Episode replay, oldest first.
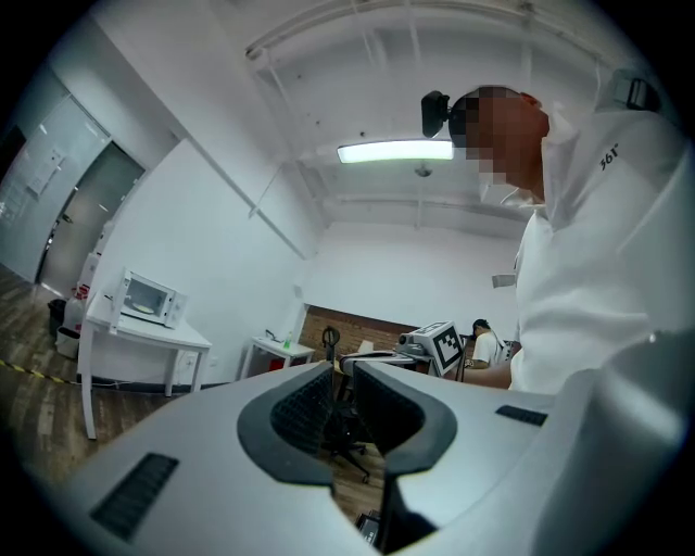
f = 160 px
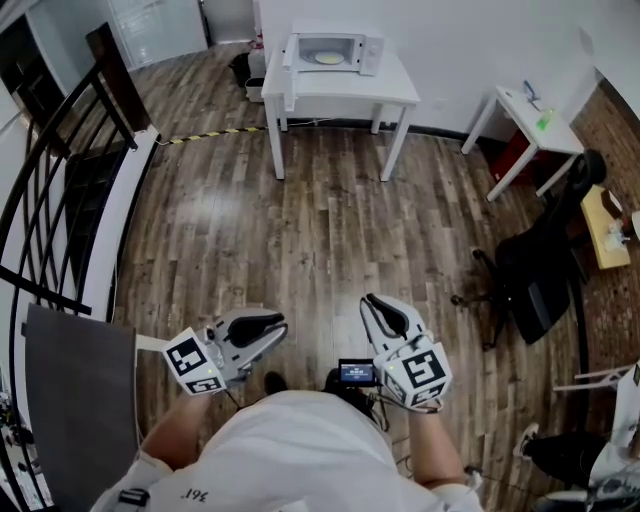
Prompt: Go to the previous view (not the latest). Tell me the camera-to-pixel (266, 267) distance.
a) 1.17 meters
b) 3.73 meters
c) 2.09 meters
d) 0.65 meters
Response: c

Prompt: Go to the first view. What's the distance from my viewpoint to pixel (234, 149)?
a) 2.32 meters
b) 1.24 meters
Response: b

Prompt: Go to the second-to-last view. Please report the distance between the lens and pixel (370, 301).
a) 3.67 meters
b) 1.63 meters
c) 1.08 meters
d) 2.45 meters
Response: d

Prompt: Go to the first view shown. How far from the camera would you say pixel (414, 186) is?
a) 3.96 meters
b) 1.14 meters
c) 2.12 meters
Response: c

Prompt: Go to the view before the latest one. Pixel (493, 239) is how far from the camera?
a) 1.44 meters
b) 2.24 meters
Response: b

